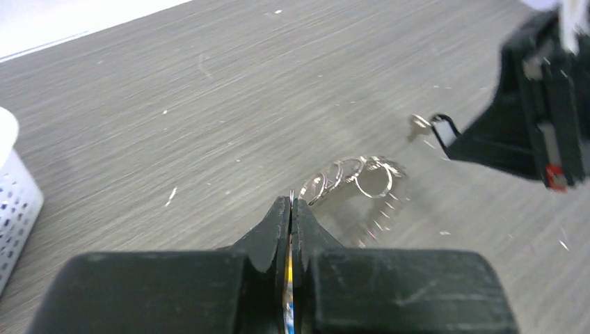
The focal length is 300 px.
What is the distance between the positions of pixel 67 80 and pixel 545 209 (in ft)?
2.035

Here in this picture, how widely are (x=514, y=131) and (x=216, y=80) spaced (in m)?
0.350

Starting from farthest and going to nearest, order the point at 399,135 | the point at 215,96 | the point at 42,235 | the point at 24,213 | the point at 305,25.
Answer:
1. the point at 305,25
2. the point at 215,96
3. the point at 399,135
4. the point at 42,235
5. the point at 24,213

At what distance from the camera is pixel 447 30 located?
0.487 meters

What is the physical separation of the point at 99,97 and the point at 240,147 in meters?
0.209

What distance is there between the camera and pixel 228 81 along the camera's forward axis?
417 mm

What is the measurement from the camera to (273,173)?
346mm

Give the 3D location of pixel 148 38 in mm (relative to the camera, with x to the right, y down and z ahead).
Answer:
(-224, -200, 457)

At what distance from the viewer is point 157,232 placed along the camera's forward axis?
0.307m

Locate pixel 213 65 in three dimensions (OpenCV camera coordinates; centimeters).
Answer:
(-11.6, -14.9, 43.2)

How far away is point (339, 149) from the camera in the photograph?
365mm

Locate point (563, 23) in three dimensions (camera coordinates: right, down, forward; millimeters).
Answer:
(141, -76, 156)

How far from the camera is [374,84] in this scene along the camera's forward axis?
1.382 feet

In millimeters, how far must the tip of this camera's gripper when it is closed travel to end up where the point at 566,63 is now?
157

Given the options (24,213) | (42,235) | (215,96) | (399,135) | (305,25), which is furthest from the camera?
(305,25)

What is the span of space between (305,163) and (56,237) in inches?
10.67

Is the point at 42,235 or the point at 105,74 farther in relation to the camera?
the point at 105,74

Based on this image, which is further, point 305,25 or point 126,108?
point 305,25

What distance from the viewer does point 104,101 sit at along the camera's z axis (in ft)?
1.286

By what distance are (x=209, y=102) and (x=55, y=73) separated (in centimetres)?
22.6

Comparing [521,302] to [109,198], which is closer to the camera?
[521,302]

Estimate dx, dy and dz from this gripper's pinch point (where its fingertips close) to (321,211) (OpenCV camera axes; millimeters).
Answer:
(31, 28, 175)

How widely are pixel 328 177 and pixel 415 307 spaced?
315 mm

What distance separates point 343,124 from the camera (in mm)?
385

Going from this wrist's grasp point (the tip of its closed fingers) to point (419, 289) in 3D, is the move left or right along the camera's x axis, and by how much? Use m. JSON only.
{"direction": "right", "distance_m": 0.016}

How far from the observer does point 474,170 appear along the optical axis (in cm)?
35.5

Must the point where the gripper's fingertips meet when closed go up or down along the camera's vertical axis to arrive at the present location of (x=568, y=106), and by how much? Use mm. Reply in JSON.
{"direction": "up", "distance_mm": 51}
